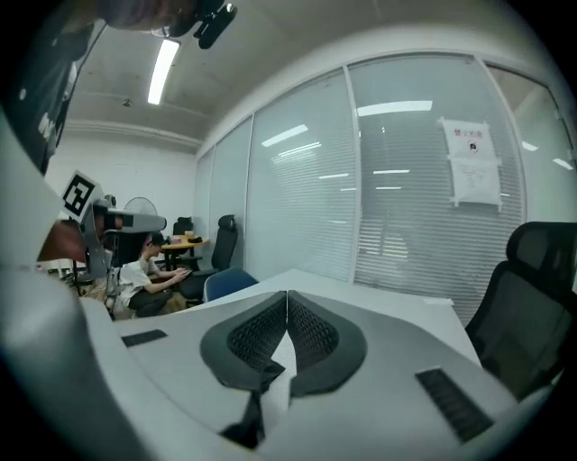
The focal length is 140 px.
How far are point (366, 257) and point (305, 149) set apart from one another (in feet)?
2.74

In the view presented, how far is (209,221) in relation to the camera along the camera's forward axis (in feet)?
6.63

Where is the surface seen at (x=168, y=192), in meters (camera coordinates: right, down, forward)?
(-2.621, -0.781, 2.348)

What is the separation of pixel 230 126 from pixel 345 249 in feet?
7.03

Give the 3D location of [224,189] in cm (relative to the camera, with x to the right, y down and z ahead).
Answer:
(-84.0, -50.8, 166.5)

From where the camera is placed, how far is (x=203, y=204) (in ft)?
7.25

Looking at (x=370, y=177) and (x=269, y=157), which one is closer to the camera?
(x=370, y=177)

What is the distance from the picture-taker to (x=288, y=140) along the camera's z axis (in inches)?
39.54

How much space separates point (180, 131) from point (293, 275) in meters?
3.68

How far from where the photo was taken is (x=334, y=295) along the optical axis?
2.100 ft

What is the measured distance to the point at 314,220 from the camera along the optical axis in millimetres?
903

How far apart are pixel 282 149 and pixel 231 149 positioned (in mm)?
969

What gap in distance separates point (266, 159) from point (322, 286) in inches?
44.36

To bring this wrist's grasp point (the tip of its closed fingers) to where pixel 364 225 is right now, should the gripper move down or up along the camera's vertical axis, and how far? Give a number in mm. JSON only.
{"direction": "up", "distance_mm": 68}

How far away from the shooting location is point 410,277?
0.55 meters

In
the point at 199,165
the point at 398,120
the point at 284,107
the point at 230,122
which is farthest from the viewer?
the point at 199,165

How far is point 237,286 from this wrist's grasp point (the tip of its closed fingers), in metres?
0.76

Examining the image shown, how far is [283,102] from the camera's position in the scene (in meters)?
1.02

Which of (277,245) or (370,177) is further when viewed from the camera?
(277,245)

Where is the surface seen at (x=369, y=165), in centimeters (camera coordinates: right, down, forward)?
(45.1, -35.5, 66.7)

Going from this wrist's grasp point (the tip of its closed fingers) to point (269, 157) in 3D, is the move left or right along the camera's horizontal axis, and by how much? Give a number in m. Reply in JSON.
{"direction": "left", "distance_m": 0.172}

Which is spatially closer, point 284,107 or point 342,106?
point 342,106

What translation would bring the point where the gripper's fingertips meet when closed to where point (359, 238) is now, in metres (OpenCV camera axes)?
(0.406, 0.004, 0.621)

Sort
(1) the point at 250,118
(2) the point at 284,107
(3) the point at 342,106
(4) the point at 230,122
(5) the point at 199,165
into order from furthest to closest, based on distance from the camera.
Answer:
(5) the point at 199,165 > (4) the point at 230,122 > (1) the point at 250,118 > (2) the point at 284,107 > (3) the point at 342,106

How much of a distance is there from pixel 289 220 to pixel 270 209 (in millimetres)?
223

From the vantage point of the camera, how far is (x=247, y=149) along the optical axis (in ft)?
4.42

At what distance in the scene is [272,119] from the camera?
110.9cm
